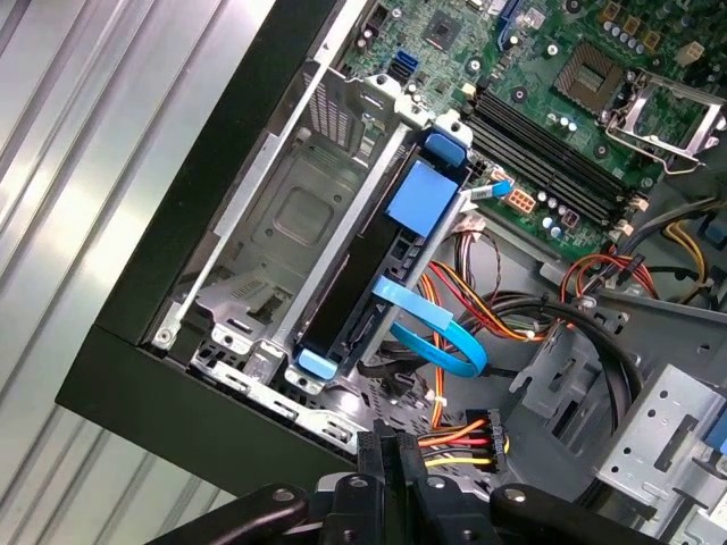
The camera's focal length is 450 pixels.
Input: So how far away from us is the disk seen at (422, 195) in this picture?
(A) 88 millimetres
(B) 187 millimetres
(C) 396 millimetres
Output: B
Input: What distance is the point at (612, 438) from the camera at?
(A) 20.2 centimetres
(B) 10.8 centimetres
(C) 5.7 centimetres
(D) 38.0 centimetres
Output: A
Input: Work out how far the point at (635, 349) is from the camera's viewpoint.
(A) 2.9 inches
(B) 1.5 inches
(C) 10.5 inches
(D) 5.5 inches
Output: C
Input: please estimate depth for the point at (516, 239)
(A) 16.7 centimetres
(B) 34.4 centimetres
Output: B
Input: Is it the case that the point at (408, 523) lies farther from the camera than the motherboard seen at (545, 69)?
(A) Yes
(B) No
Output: B
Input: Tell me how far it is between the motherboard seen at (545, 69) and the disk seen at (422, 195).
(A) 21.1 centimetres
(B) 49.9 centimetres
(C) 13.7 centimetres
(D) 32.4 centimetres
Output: A
